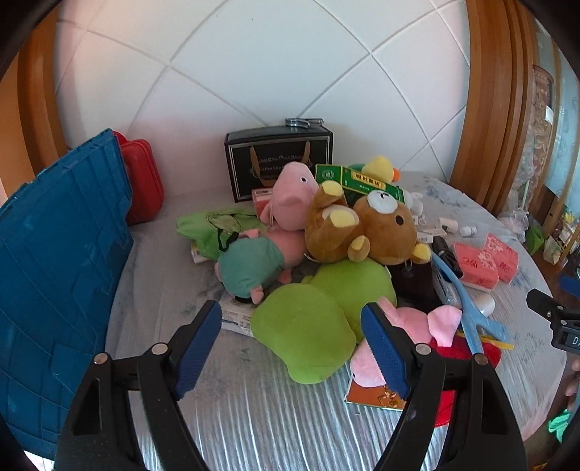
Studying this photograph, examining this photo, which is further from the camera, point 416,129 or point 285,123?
point 416,129

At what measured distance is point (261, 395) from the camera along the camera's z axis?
249 millimetres

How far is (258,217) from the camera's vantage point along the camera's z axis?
0.51 m

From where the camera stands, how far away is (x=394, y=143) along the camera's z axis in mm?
686

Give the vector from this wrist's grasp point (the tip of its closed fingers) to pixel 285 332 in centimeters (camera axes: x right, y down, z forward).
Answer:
(-0.4, 6.2, 10.5)

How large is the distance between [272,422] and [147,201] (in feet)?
1.91

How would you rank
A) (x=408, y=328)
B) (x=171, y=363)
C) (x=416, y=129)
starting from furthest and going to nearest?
(x=416, y=129) > (x=408, y=328) > (x=171, y=363)

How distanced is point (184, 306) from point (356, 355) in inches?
11.50

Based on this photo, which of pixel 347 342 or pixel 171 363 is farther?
pixel 347 342

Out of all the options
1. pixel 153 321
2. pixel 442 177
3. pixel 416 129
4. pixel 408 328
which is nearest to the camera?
pixel 408 328

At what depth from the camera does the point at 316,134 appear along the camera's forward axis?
1.690ft

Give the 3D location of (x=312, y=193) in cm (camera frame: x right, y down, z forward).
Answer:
(3.6, -8.3, 34.8)

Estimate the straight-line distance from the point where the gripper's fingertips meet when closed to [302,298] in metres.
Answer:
0.13

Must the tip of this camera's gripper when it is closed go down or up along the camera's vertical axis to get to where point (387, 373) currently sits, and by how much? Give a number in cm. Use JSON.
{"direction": "down", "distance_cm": 1.9}

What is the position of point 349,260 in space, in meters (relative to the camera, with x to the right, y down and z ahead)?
(0.081, 0.021, 0.292)

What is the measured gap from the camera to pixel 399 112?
604 mm

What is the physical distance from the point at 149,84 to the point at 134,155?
0.775 ft

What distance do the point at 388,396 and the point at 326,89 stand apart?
2.406 ft

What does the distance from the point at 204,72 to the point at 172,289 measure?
565 millimetres

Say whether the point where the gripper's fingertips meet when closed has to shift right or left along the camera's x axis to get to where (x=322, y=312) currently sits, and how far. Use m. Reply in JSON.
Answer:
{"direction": "right", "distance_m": 0.037}

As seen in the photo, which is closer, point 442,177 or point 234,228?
point 234,228

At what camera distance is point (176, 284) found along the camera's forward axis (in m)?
0.39

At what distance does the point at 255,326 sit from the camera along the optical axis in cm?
26.9

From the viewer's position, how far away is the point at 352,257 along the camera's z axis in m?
0.27

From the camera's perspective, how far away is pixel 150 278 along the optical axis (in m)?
0.40

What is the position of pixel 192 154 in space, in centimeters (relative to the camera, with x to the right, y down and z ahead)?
(-29.8, -28.0, 59.9)

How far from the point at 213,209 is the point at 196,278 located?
0.24 meters
